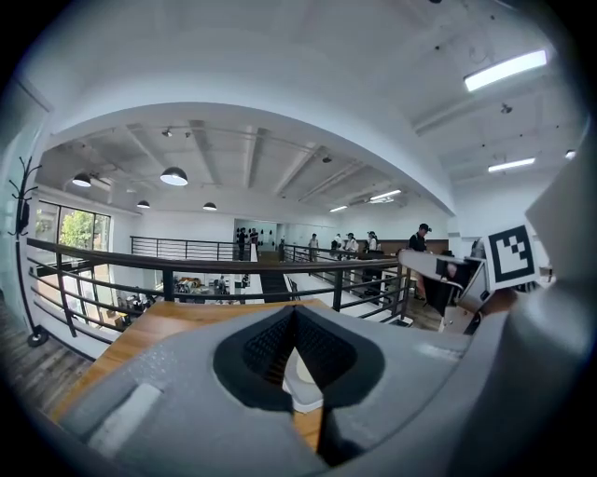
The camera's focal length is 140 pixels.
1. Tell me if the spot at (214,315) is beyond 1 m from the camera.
no
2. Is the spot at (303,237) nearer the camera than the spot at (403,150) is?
no
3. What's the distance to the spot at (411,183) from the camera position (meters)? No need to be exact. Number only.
1.8
